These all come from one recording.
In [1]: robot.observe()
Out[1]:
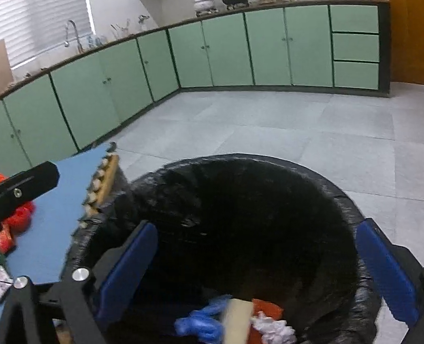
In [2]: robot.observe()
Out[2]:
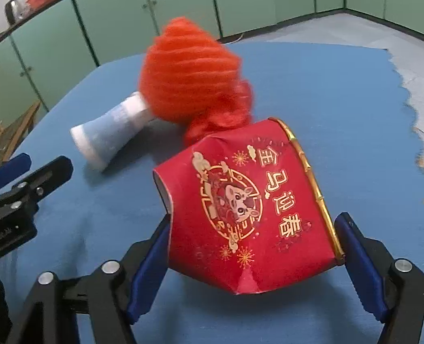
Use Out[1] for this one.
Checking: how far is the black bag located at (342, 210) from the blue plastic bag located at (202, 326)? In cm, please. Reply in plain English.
roughly 28.3 cm
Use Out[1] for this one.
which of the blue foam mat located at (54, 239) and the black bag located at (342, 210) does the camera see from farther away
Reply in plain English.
I think the blue foam mat.
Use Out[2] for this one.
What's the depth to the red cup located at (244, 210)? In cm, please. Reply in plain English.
The red cup located at (244, 210) sits about 11.0 cm away.
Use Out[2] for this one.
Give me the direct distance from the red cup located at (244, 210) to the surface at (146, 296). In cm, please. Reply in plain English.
Roughly 5.7 cm in a straight line.
